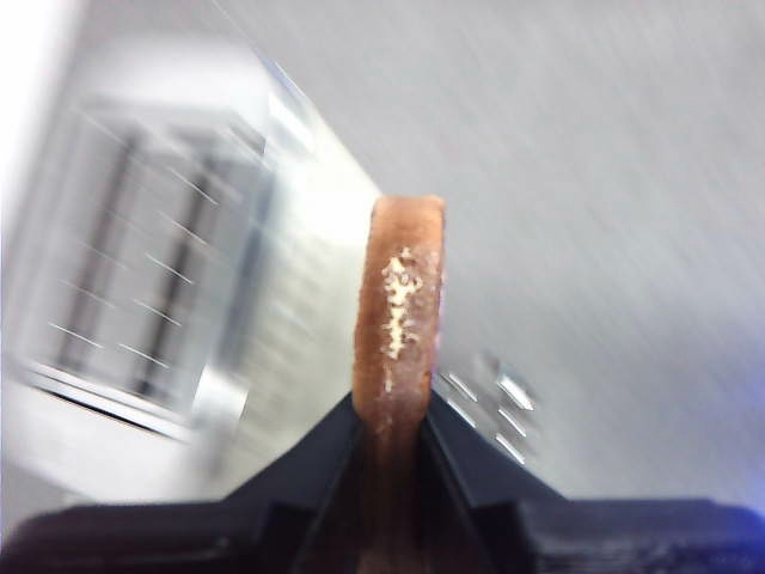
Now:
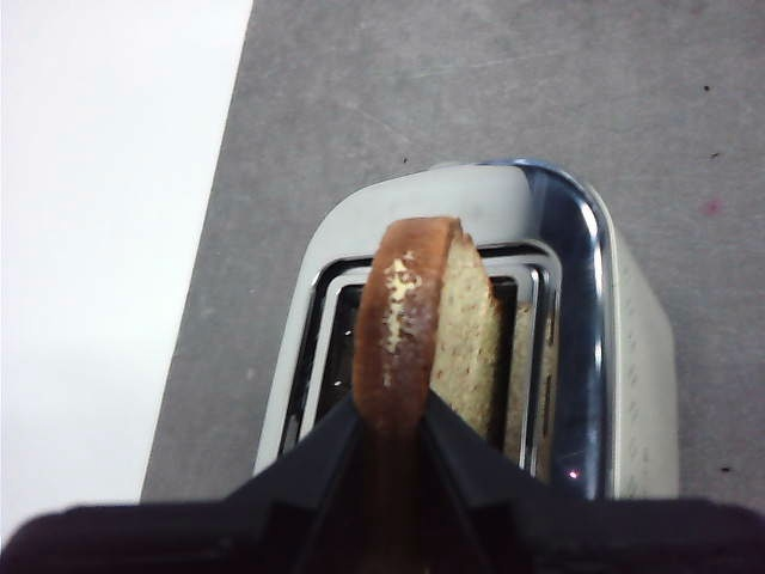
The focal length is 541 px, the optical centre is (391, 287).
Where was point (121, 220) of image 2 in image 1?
out of view
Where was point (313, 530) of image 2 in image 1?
on the gripper
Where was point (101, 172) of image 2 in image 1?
out of view
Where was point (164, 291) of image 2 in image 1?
out of view
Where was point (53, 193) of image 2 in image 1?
out of view
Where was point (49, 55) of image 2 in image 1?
out of view
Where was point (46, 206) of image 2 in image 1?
out of view
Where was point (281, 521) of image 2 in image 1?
on the gripper
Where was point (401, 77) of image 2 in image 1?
out of view
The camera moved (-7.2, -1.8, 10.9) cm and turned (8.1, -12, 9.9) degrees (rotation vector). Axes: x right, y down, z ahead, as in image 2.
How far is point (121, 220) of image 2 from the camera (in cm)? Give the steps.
In image 1: out of view, so can't triangulate
Estimated depth ≈ 57.1 cm
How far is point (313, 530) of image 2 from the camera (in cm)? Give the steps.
In image 1: it moves with the camera, so can't triangulate
Estimated depth ≈ 7.6 cm
